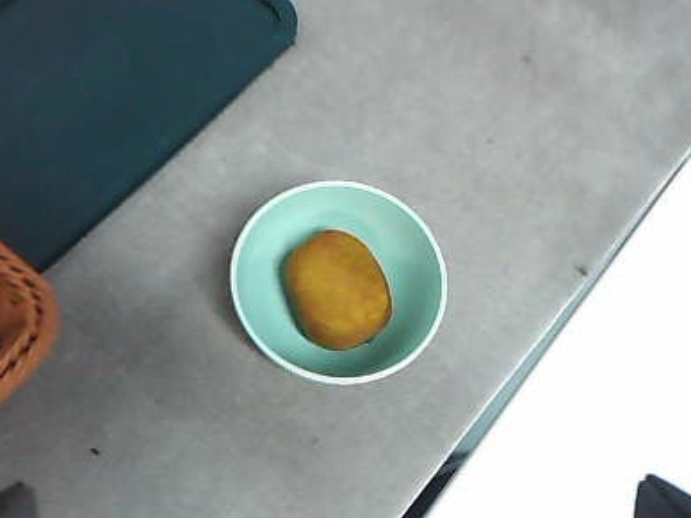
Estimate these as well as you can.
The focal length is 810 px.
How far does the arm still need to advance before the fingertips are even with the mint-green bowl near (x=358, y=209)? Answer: about 35.9 centimetres
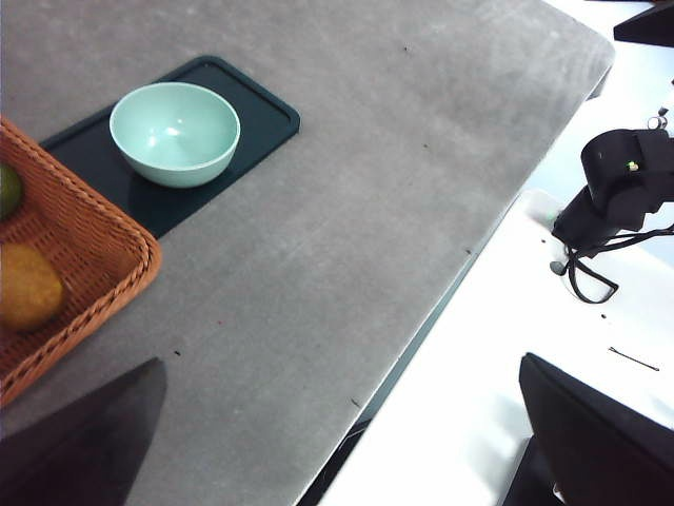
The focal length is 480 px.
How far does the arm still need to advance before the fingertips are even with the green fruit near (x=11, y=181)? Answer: about 30.1 centimetres
